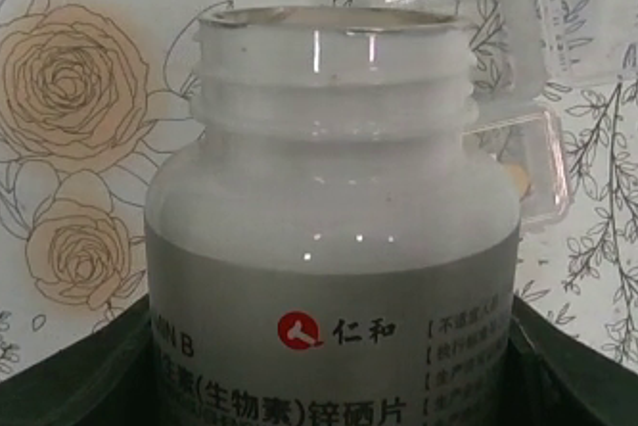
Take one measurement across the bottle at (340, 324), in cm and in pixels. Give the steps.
Physical span ≈ 4.6 cm
Endpoints: (154, 324), (508, 324)
Apparent span = 508 − 154 = 354 px
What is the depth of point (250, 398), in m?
0.087
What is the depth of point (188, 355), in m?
0.091
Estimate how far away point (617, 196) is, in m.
0.193
